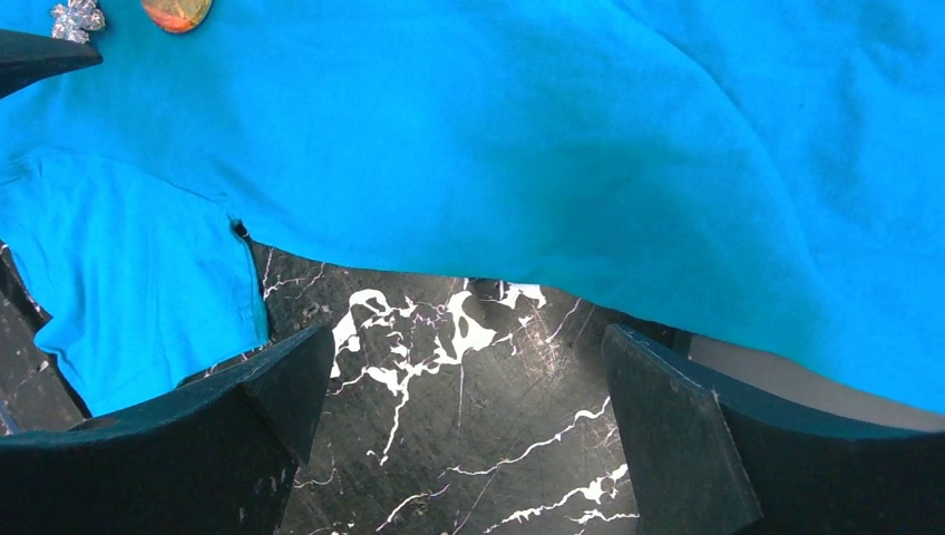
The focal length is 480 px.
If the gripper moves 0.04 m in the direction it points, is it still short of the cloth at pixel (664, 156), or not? Yep.
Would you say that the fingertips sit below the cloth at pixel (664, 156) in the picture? Yep.
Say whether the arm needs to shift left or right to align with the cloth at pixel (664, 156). right
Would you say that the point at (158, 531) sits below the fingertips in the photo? Yep.
